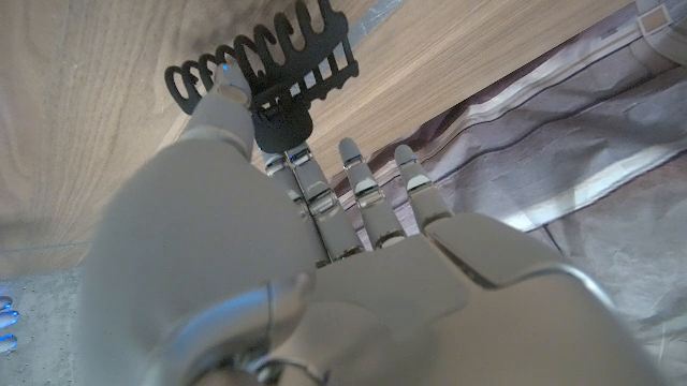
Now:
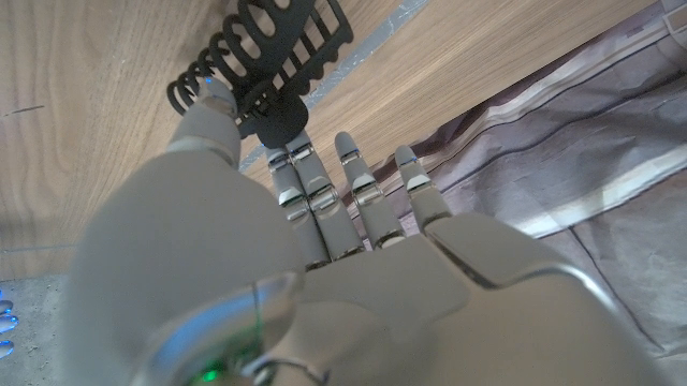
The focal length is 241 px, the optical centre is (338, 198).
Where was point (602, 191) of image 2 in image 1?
[574, 191]
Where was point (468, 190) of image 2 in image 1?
[448, 188]
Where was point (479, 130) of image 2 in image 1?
[460, 128]
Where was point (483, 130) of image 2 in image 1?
[464, 128]
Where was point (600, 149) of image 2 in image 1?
[573, 150]
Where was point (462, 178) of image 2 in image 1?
[442, 176]
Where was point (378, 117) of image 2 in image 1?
[358, 116]
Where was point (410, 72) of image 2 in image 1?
[387, 73]
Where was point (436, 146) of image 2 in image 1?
[418, 143]
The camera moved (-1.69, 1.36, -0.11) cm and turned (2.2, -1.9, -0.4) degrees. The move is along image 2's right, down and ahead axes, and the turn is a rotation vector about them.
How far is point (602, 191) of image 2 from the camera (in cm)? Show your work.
Same point in image 1: (574, 191)
Lens distortion: small
Corrected for the turn = (574, 191) rotated by (-2.2, 1.9, 0.4) degrees = (590, 202)
Shift in x = 590 - 602 = -12 px
Pixels from centre = 590 - 338 = 252 px
Depth = (focal length * move right - pixels from centre * move ahead) / shift = (241 * (-1.69) - 252 * (-0.11)) / (-12) = (-407.29 - (-27.72)) / (-12) = -379.57 / (-12) = 31.6 cm
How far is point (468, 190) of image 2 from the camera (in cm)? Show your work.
Same point in image 1: (448, 188)
Lens distortion: small
Corrected for the turn = (448, 188) rotated by (-2.2, 1.9, 0.4) degrees = (458, 198)
Shift in x = 458 - 468 = -10 px
Pixels from centre = 458 - 338 = 120 px
Depth = (focal length * move right - pixels from centre * move ahead) / shift = (241 * (-1.69) - 120 * (-0.11)) / (-10) = (-407.29 - (-13.2)) / (-10) = -394.09 / (-10) = 39.4 cm
